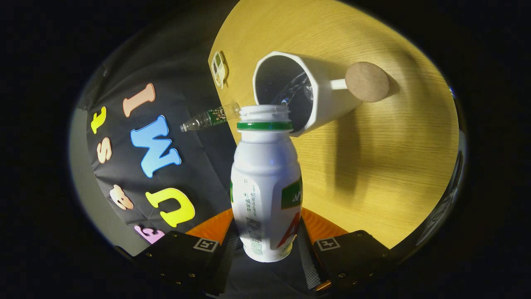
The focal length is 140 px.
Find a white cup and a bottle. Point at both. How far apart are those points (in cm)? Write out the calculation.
White cup: pixel (323, 81), depth ~ 8.1 cm
Bottle: pixel (266, 179), depth ~ 7.9 cm
Difference across the image ~ 8.9 cm
Depth difference = 8.1 - 7.9 = 0.2 cm
Distance = sqrt(difference across the image**2 + depth difference**2) = sqrt(8.9**2 + 0.2**2) = 8.9 cm
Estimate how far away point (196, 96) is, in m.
0.675
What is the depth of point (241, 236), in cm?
10.4
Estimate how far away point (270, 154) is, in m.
0.080
